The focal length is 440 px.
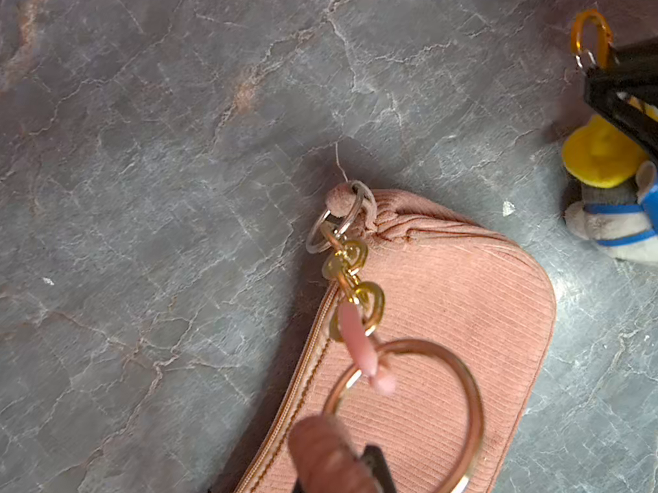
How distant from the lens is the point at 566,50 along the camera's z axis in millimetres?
255

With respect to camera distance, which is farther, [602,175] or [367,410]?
[367,410]

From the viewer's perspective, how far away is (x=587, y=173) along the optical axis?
22.7cm

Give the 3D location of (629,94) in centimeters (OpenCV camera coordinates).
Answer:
(14.1, -6.7, 19.8)

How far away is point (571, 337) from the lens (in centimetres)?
27.9

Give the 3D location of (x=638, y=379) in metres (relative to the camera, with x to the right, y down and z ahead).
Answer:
(0.206, 0.082, 0.289)

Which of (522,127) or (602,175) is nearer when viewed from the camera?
(602,175)

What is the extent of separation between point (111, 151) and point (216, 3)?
0.307 ft

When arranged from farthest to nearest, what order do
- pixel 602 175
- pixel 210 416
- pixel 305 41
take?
pixel 210 416
pixel 305 41
pixel 602 175

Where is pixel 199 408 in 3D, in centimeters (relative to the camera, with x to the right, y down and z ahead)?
(-7.5, 8.7, 26.1)

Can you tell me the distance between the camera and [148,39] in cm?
23.2

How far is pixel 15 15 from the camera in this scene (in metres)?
0.224

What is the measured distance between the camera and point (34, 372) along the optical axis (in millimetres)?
249

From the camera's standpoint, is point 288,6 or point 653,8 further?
point 653,8

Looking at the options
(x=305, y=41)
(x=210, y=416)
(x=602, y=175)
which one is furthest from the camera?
(x=210, y=416)

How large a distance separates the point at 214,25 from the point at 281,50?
0.123 feet

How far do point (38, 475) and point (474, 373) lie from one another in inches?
9.90

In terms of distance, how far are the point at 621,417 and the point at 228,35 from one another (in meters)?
0.334

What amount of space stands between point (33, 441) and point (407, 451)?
8.23 inches

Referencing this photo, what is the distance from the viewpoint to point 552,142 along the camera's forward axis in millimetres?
262

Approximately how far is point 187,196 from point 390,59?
13.6 cm

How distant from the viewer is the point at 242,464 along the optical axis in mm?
268

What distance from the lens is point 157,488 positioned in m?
0.265
